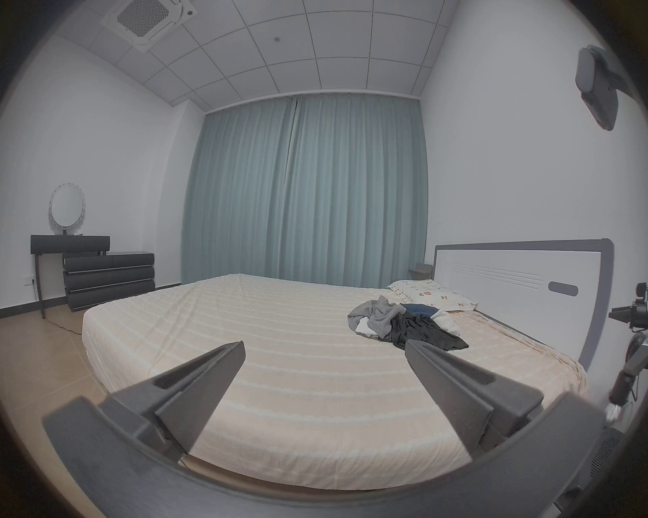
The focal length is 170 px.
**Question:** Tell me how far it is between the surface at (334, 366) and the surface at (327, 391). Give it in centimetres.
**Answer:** About 10.6 centimetres, straight-line.

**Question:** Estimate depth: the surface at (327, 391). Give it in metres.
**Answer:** About 0.363 metres from the camera.

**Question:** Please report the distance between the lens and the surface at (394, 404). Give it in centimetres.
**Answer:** 31.1 centimetres from the camera.

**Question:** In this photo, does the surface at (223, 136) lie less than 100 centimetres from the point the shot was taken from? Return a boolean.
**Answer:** False

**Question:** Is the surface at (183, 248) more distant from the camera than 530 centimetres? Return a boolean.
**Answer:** False

